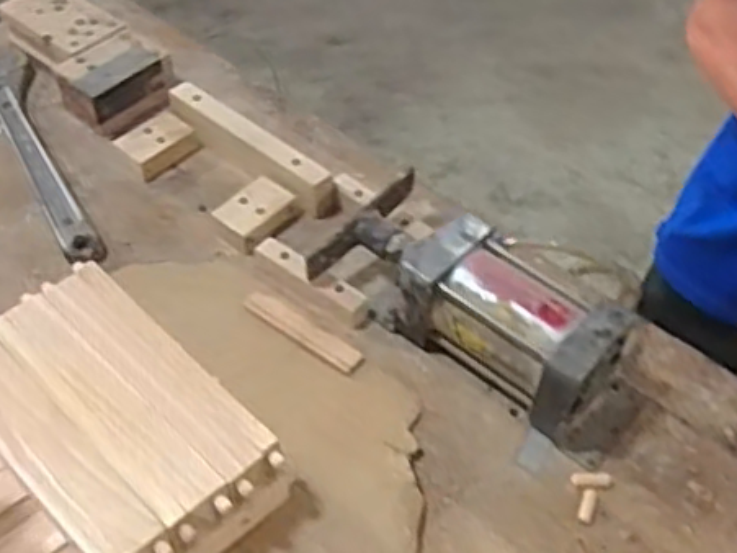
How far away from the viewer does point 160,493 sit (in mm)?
656

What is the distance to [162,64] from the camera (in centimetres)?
102.3

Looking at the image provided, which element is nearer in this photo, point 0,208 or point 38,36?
point 0,208

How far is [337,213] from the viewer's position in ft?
3.153

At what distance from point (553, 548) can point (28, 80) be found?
2.536ft

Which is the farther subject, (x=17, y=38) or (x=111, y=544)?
(x=17, y=38)

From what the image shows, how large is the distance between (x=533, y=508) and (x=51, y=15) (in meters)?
0.761

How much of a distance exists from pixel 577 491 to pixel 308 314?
292 millimetres

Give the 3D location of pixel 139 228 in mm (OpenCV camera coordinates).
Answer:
(-233, -49, 933)

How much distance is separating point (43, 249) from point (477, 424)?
1.488 feet

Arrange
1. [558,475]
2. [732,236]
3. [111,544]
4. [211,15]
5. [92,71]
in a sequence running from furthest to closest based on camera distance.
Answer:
[211,15] > [92,71] > [732,236] > [558,475] > [111,544]

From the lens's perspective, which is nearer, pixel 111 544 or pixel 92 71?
pixel 111 544

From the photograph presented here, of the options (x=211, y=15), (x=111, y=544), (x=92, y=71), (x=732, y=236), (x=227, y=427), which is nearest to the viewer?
(x=111, y=544)

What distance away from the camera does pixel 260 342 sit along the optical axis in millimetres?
848

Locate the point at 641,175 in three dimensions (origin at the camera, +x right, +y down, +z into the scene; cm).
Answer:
(64.4, -23.7, 214.6)

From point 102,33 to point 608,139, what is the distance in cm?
152.2

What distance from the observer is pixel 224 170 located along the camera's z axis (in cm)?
101.3

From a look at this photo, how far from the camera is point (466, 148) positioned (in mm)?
2272

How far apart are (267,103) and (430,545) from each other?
0.587 meters

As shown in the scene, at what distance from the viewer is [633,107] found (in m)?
2.350

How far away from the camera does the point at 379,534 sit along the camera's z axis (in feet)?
2.330

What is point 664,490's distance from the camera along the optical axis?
2.522ft

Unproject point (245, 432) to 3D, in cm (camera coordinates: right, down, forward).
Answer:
(-9.3, 11.9, 69.7)
